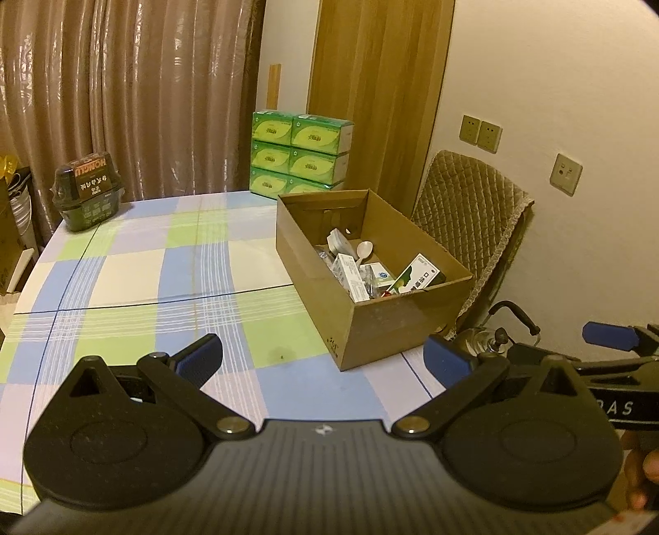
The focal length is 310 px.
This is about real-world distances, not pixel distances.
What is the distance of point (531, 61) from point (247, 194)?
95.9 cm

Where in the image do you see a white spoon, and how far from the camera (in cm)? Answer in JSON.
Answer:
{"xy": [365, 249], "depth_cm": 67.7}

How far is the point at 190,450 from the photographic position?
48 millimetres

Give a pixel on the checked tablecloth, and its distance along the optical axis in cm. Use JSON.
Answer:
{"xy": [165, 279], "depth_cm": 53.8}

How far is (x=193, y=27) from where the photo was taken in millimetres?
1112

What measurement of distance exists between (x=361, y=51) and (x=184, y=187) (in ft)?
4.160

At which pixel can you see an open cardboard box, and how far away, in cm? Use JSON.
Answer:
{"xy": [396, 325], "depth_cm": 40.5}

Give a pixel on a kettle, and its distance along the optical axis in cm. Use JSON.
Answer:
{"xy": [485, 337], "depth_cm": 72.7}

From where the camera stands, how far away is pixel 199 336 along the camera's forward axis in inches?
17.57

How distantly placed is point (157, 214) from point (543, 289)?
3.627 ft

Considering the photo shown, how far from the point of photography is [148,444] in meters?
0.047

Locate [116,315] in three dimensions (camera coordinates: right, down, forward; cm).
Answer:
(-36.3, 9.2, 44.3)

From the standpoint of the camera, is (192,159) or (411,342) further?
(192,159)

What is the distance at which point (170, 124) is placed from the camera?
1386mm

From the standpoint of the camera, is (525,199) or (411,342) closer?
(411,342)

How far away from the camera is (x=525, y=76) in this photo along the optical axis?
2.070ft

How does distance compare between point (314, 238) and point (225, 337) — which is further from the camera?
point (314, 238)

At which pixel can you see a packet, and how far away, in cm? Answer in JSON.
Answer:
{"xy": [89, 191], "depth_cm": 58.5}

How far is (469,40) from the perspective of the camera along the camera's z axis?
2.507 feet

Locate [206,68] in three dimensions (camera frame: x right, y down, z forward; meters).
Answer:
(-0.615, -1.010, 1.284)

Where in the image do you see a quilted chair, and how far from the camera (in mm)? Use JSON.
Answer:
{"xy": [466, 221], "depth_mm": 894}

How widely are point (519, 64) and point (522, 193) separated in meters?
0.408

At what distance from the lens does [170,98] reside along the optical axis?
51.29 inches
